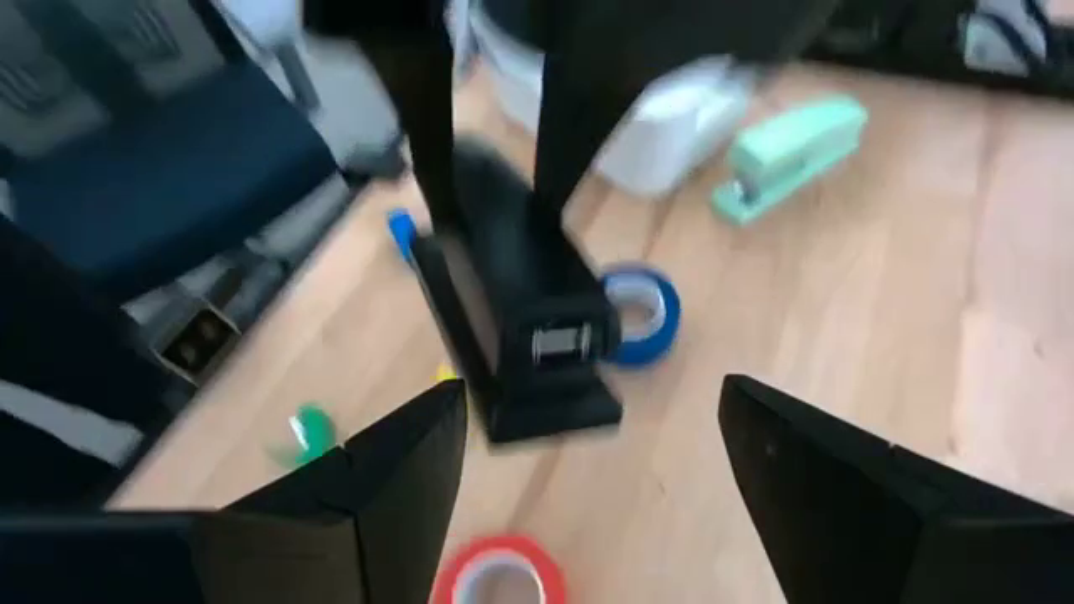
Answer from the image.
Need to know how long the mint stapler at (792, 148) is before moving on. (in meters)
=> 0.119 m
